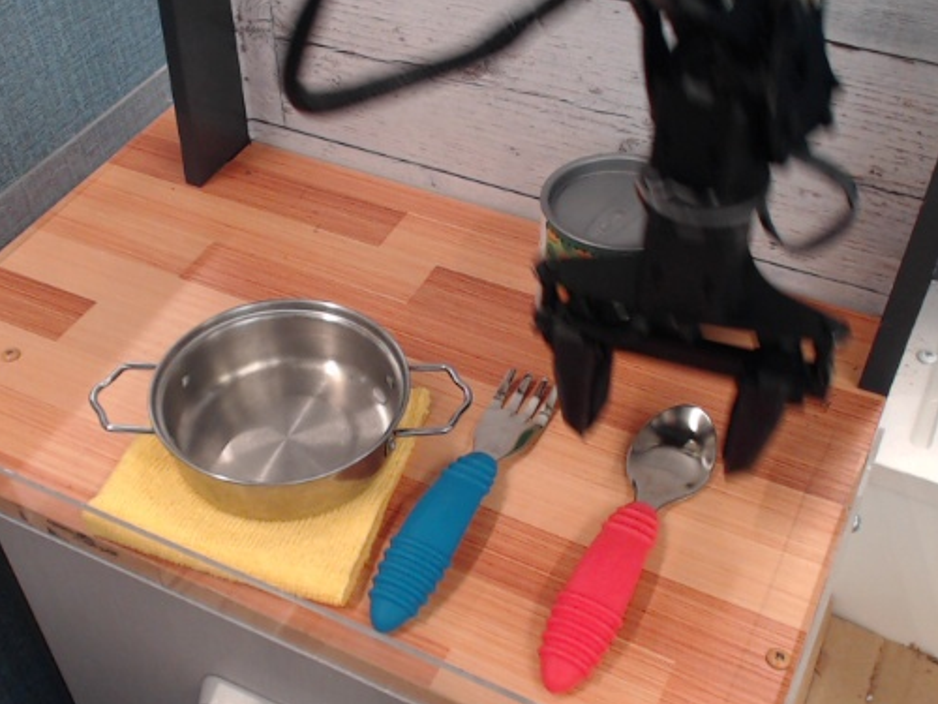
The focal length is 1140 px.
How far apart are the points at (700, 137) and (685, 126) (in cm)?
0.5
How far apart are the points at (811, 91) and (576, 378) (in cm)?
12.6
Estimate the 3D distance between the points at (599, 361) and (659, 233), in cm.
7.1
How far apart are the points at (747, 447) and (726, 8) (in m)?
0.168
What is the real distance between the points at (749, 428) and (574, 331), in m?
0.067
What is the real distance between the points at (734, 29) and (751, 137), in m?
0.048
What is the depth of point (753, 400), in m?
0.375
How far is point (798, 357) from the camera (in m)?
0.376
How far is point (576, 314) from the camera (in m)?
0.390
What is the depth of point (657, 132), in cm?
33.2
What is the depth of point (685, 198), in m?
0.336
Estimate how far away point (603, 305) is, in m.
0.399
